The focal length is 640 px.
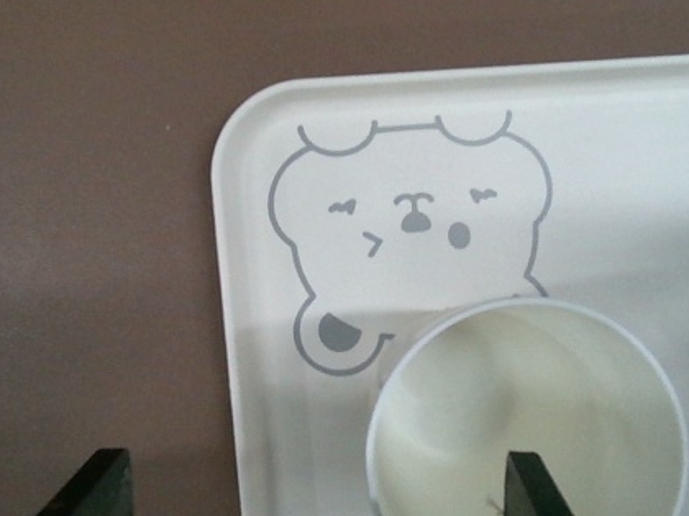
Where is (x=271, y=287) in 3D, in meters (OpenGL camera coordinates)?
(-0.026, -0.010, -0.227)

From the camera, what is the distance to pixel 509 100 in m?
0.23

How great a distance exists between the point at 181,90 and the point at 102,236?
5.9cm

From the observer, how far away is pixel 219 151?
0.707 feet

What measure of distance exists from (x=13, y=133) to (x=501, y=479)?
21.1 centimetres

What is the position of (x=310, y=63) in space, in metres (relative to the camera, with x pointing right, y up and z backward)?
(-0.012, 0.071, -0.231)

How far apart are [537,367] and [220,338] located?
4.45 inches

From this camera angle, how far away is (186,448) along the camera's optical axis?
227 millimetres

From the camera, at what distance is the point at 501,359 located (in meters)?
0.23

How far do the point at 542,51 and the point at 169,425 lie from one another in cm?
19.4

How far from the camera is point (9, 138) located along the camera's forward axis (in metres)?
0.23

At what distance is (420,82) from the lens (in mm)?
228

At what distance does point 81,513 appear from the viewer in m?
0.13

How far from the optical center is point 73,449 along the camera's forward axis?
0.739ft

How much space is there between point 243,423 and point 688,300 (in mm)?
170

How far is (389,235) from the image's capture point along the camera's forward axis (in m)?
0.23

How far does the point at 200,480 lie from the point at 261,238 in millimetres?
89

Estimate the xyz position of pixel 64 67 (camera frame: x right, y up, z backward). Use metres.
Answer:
(-0.100, 0.068, -0.227)
